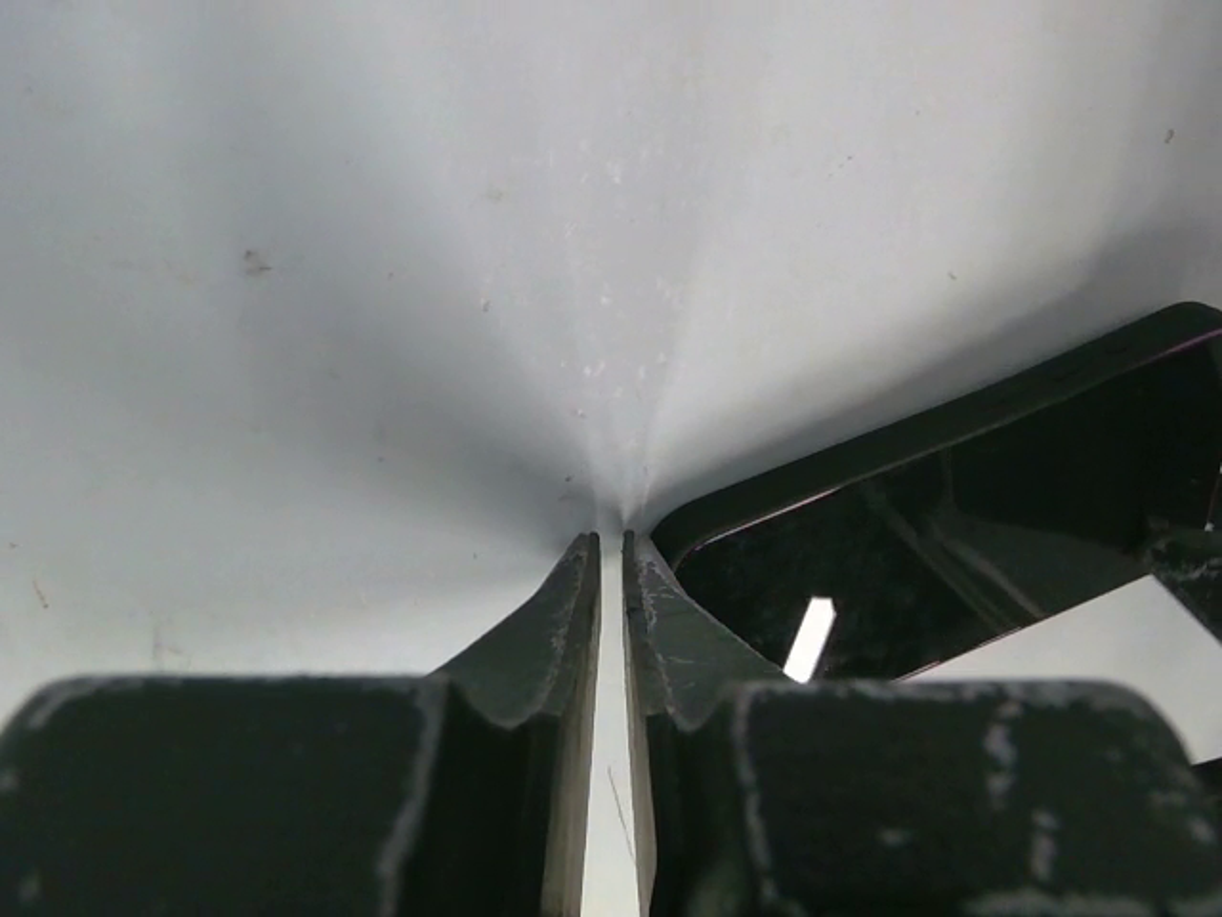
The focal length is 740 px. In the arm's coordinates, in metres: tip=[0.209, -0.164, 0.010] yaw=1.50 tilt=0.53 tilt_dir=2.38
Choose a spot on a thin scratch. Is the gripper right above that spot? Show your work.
Thin scratch: pixel (608, 768)
Going straight down, the gripper lands at: (601, 541)
Error right in the picture ≈ 0.000 m
Error up in the picture ≈ -0.066 m
Picture right, in the arm's axes = (cos(yaw), sin(yaw)) = (cos(1.50), sin(1.50)) = (0.071, 0.997)
Picture up, in the arm's axes = (-sin(yaw), cos(yaw)) = (-0.997, 0.071)
Move = error right · picture right + error up · picture up = 0.000 · (0.071, 0.997) + (-0.066) · (-0.997, 0.071) = (0.066, -0.005) m
Target = tip + move = (0.209, -0.164) + (0.066, -0.005) = (0.275, -0.169) m
Distance to move = √(0.066² + (-0.005)²) = 0.066 m
Lined up (within 0.02 m)? 0.066 ≥ 0.02, so no
